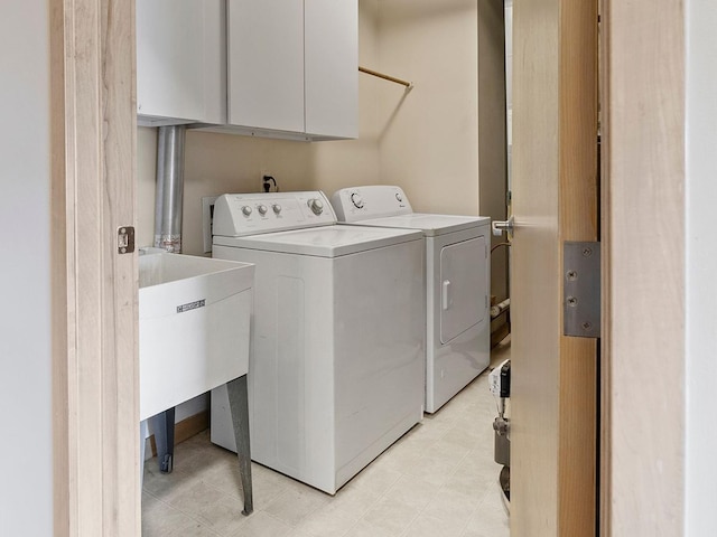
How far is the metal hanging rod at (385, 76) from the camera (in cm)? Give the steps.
Edge pixels: (358, 68), (412, 87)
True size ≈ 38.0 cm
Size in pixels = √((412 - 358)² + (87 - 68)²) = 57 px
Focal length ≈ 500 px
Depth = focal length · true size / size in pixels = 500 · 38.0 / 57 = 333.3 cm
